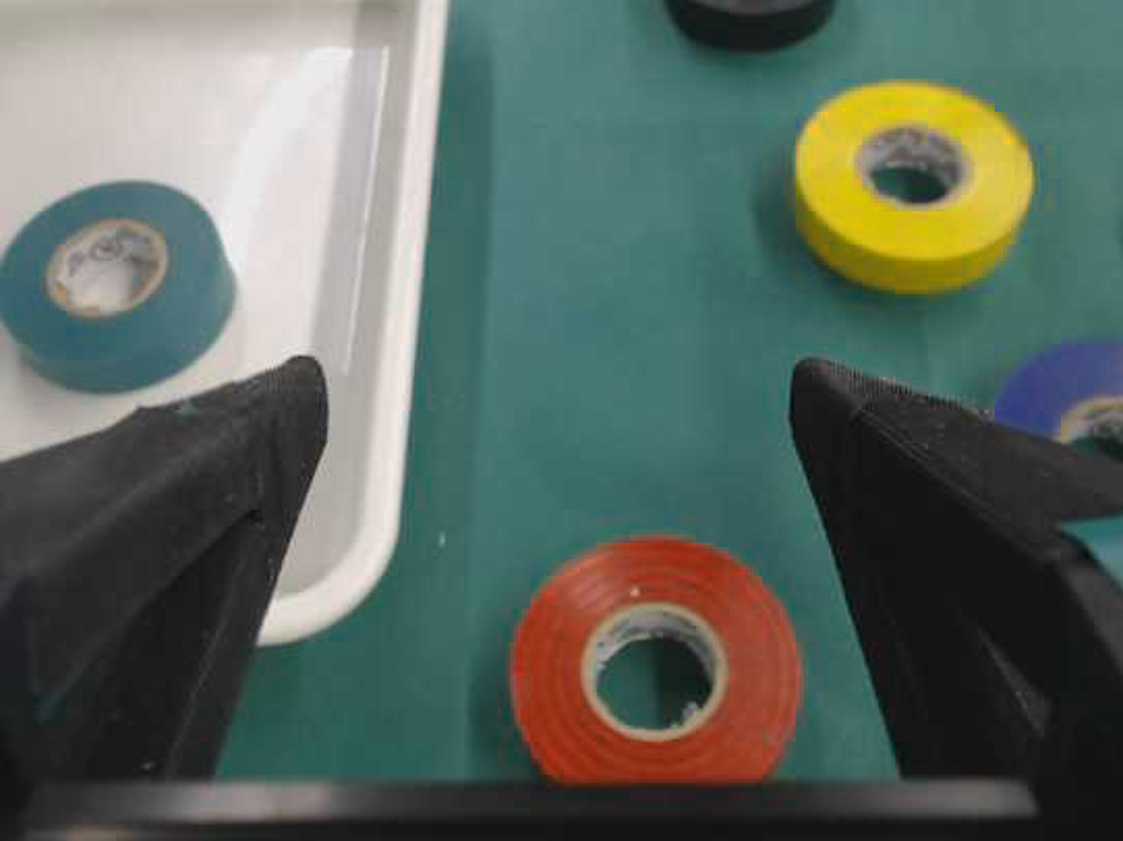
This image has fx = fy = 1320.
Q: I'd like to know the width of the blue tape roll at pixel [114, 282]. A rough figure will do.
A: roughly 0.07m
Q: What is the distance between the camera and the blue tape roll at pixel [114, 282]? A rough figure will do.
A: roughly 0.43m
